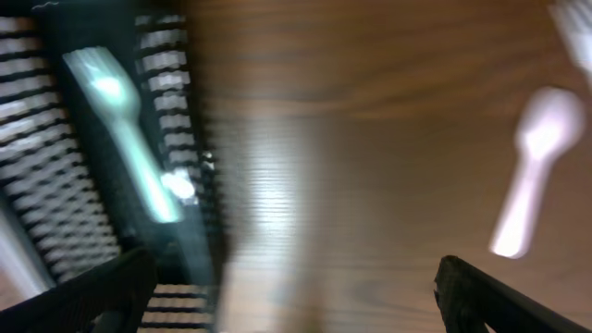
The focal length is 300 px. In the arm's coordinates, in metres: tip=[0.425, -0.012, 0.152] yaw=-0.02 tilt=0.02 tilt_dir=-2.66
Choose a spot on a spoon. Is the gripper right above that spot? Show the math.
Spoon: pixel (551, 125)
Spot straight below the gripper: (297, 122)
Gap right in the picture: about 0.199 m
Gap up in the picture: about 0.003 m
Picture right, in the arm's axes = (cos(yaw), sin(yaw)) = (cos(-0.02), sin(-0.02)) = (1.000, -0.020)
Picture up, in the arm's axes = (-sin(yaw), cos(yaw)) = (0.020, 1.000)
Move = gap right * picture right + gap up * picture up = 0.199 * (1.000, -0.020) + 0.003 * (0.020, 1.000) = (0.199, -0.001) m
Goal = tip + move = (0.425, -0.012) + (0.199, -0.001) = (0.624, -0.013) m
Length of the move = sqrt(0.199^2 + (-0.001)^2) = 0.199 m
Lined up (within 0.02 m)? 0.199 >= 0.02, so no
